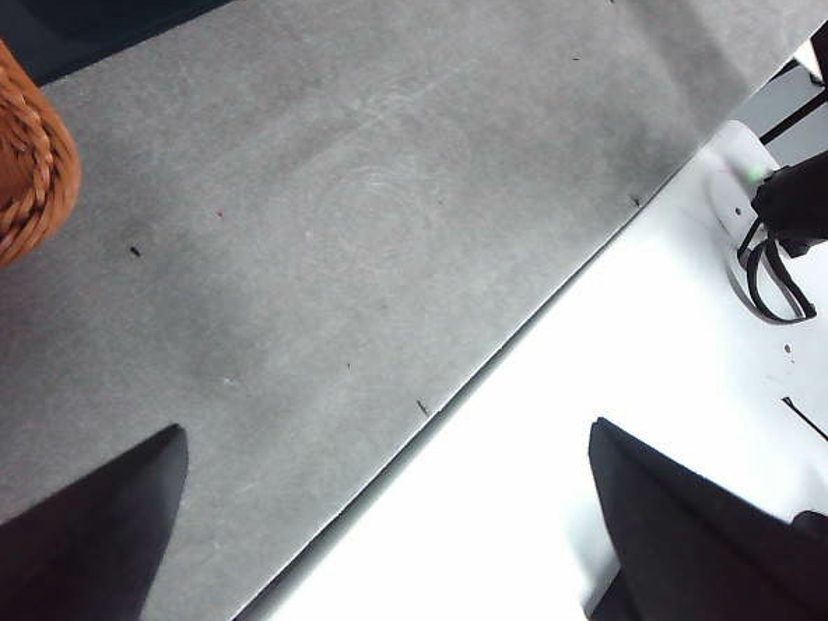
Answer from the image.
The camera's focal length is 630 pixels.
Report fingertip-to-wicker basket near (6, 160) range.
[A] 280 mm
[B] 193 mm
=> B
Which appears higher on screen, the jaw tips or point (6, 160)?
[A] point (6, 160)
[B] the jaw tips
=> A
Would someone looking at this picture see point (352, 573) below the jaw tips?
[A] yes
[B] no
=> A
